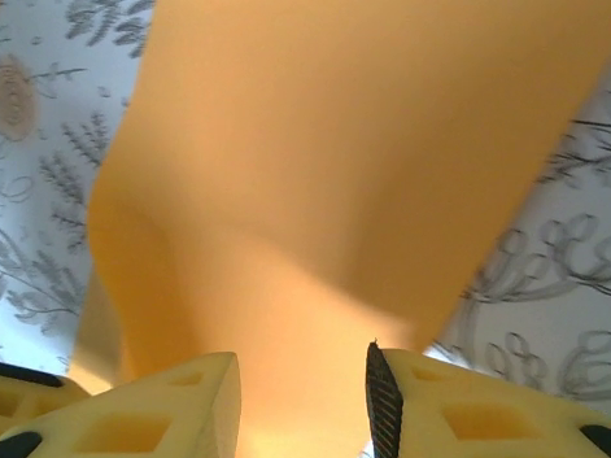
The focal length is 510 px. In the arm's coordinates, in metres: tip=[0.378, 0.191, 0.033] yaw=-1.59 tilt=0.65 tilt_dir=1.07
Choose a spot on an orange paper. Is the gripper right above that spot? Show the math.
Orange paper: pixel (375, 104)
Spot straight below the gripper: (358, 332)
Gap right in the image ~ 0.005 m
Gap up in the image ~ 0.049 m
Image right, in the arm's axes = (cos(yaw), sin(yaw)) = (cos(-1.59), sin(-1.59)) = (-0.019, -1.000)
Image up, in the arm's axes = (-sin(yaw), cos(yaw)) = (1.000, -0.019)
Move = gap right * image right + gap up * image up = 0.005 * (-0.019, -1.000) + 0.049 * (1.000, -0.019) = (0.049, -0.006) m
Target = tip + move = (0.378, 0.191) + (0.049, -0.006) = (0.427, 0.185) m
Distance to move = sqrt(0.049**2 + (-0.006)**2) = 0.049 m
Lined up (within 0.02 m)? 0.049 >= 0.02, so no
